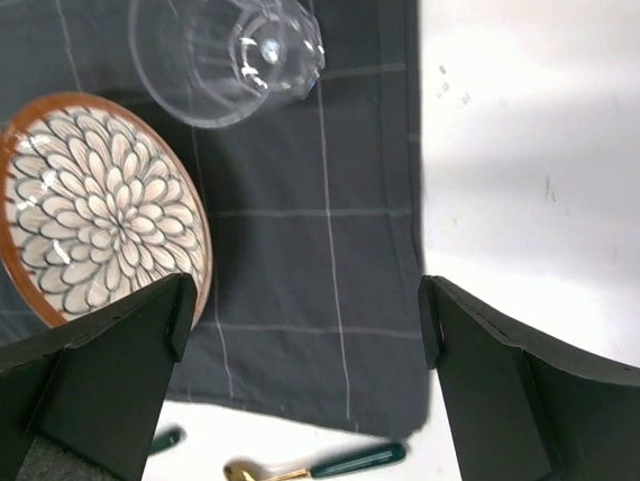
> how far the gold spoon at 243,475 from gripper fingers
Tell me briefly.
roughly 32.9 cm
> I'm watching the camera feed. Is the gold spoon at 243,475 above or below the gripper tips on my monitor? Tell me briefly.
The gold spoon at 243,475 appears below the gripper tips in the picture.
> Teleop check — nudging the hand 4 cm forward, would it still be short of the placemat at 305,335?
Yes
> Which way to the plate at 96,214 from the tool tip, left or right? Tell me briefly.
Left, no doubt.
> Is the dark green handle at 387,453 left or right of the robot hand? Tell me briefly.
Right, judging by the image.
